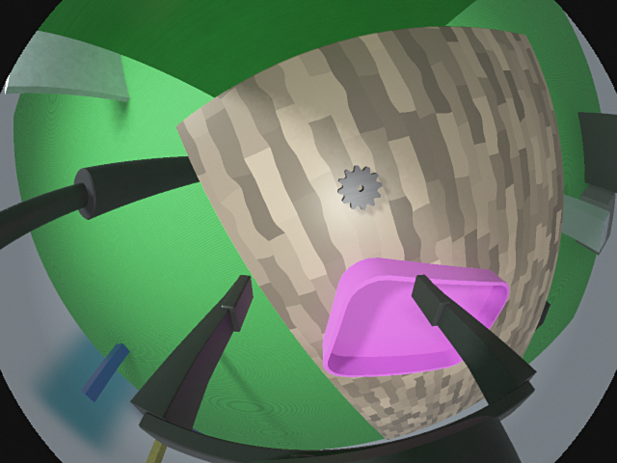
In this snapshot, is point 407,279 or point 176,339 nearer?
point 407,279

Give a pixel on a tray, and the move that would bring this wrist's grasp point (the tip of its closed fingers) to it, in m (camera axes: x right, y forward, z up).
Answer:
(396, 321), offset (0.116, 0.160, -0.102)

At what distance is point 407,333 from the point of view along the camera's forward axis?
285 mm

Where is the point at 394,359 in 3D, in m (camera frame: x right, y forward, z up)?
(0.151, 0.299, -0.223)

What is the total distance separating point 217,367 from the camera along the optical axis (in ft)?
5.00

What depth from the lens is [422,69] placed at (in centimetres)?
16.5

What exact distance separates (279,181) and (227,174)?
0.06 meters

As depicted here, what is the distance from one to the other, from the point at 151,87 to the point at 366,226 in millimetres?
1403

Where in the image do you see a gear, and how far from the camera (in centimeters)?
(353, 184), 20.7 centimeters

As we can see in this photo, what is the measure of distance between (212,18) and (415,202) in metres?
0.35

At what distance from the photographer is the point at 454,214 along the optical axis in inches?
8.73

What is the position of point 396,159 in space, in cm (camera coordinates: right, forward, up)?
(9.5, 20.4, 7.7)

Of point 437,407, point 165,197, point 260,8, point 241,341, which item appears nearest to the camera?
point 260,8

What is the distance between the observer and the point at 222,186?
0.718 feet

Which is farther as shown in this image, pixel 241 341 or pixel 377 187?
pixel 241 341

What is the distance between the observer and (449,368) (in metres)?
0.34

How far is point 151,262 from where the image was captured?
3.805 ft

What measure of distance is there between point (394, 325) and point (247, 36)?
505 millimetres

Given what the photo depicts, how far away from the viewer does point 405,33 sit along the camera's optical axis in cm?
14.9
